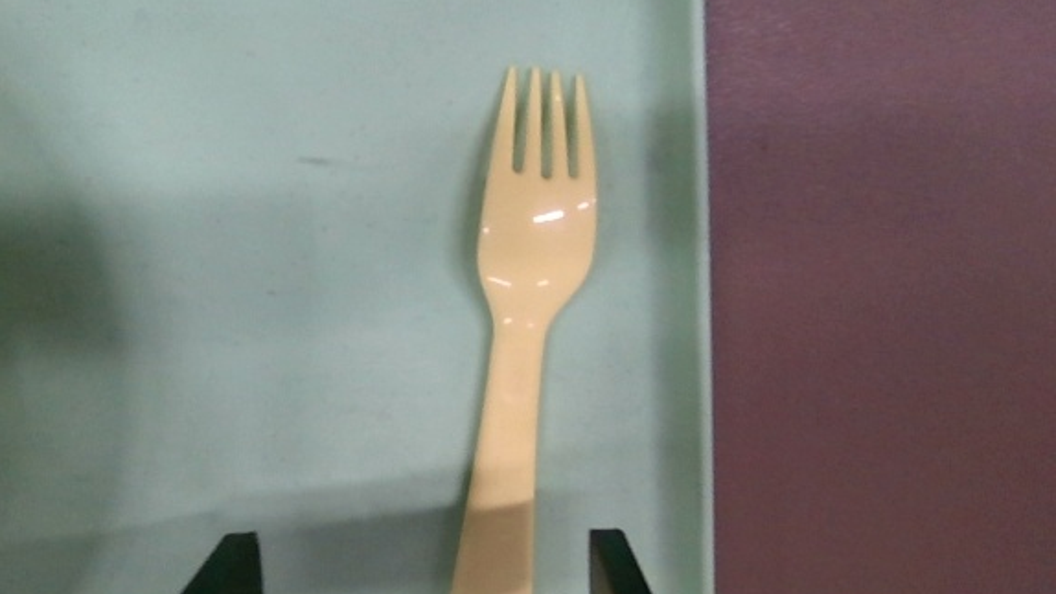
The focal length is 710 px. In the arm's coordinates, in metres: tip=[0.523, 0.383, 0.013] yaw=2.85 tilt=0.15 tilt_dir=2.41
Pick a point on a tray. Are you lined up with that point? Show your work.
Tray: at (192, 87)
Going straight down, the gripper lands at: (422, 538)
Offset right in the picture ≈ -0.045 m
Offset up in the picture ≈ 0.104 m
Picture right, in the arm's axes = (cos(yaw), sin(yaw)) = (cos(2.85), sin(2.85)) = (-0.958, 0.287)
Picture up, in the arm's axes = (-sin(yaw), cos(yaw)) = (-0.287, -0.958)
Move = offset right * picture right + offset up * picture up = -0.045 * (-0.958, 0.287) + 0.104 * (-0.287, -0.958) = (0.013, -0.113) m
Target = tip + move = (0.523, 0.383) + (0.013, -0.113) = (0.536, 0.270) m
Distance to move = sqrt(0.013^2 + (-0.113)^2) = 0.114 m
Lined up (within 0.02 m)? 0.114 >= 0.02, so no
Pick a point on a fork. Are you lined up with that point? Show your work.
Fork: at (538, 219)
Going straight down, the gripper lands at: (422, 538)
Offset right in the picture ≈ 0.026 m
Offset up in the picture ≈ 0.077 m
Picture right, in the arm's axes = (cos(yaw), sin(yaw)) = (cos(2.85), sin(2.85)) = (-0.958, 0.287)
Picture up, in the arm's axes = (-sin(yaw), cos(yaw)) = (-0.287, -0.958)
Move = offset right * picture right + offset up * picture up = 0.026 * (-0.958, 0.287) + 0.077 * (-0.287, -0.958) = (-0.047, -0.066) m
Target = tip + move = (0.523, 0.383) + (-0.047, -0.066) = (0.476, 0.317) m
Distance to move = sqrt((-0.047)^2 + (-0.066)^2) = 0.081 m
Lined up (within 0.02 m)? 0.081 >= 0.02, so no
